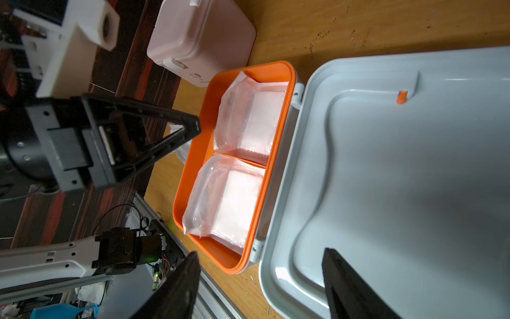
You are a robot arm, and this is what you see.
Question: alignment move for the orange tray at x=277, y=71?
Answer: Right 20mm, up 79mm.

Question: Sideways move to line up with the lid at x=395, y=185, please.
Answer: Right 109mm.

Question: Advance the TCP 82mm along its approach direction: would it remain short of the lid at x=395, y=185? Yes or no?
Answer: No.

Question: How far ahead of the fingertips, in the direction they point, is the orange tray?
Answer: Roughly 162mm.

